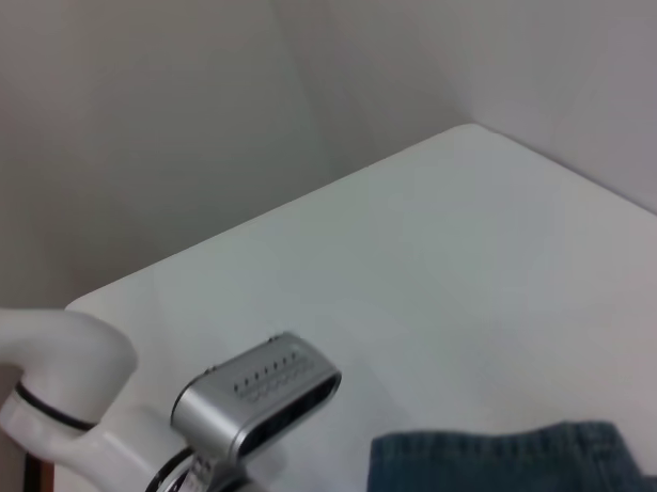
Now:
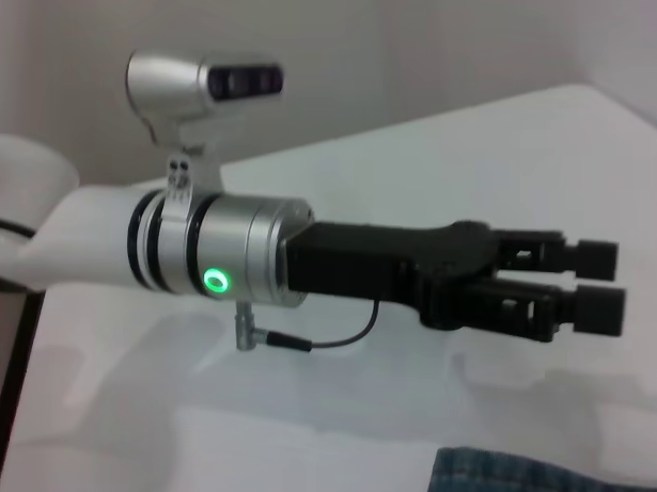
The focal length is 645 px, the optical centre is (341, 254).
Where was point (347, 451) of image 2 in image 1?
[325, 450]
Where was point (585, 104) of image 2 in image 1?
[478, 135]
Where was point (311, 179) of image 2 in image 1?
[265, 242]
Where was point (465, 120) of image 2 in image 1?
[384, 167]
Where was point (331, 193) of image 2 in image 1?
[284, 250]
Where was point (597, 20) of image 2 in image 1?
[469, 69]
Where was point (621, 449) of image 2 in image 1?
[526, 401]
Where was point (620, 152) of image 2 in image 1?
[508, 170]
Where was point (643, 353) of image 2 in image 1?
[537, 326]
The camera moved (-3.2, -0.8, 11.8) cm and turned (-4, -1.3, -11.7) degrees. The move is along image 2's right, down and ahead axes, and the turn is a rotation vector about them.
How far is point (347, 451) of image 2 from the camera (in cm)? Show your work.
Same point in image 1: (325, 450)
Lens distortion: small
Corrected for the turn = (325, 450) rotated by (4, 1.3, 11.7) degrees = (306, 396)
Shift in y = 396 - 451 = -55 px
Pixels from centre = 396 - 254 = 142 px
Depth = (focal length * move down - pixels from centre * move ahead) / shift = (645 * (-0.8) - 142 * 11.8) / (-55) = (-516 - 1675.6) / (-55) = -2191.6 / (-55) = 39.8 cm
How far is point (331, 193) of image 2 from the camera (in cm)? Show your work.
Same point in image 1: (284, 250)
Lens distortion: small
Corrected for the turn = (284, 250) rotated by (4, 1.3, 11.7) degrees = (305, 195)
Shift in x = 305 - 331 = -26 px
Pixels from centre = 305 - 341 = -36 px
Depth = (focal length * move right - pixels from centre * move ahead) / shift = (645 * (-3.2) - (-36) * 11.8) / (-26) = (-2064 - (-424.8)) / (-26) = -1639.2 / (-26) = 63.0 cm
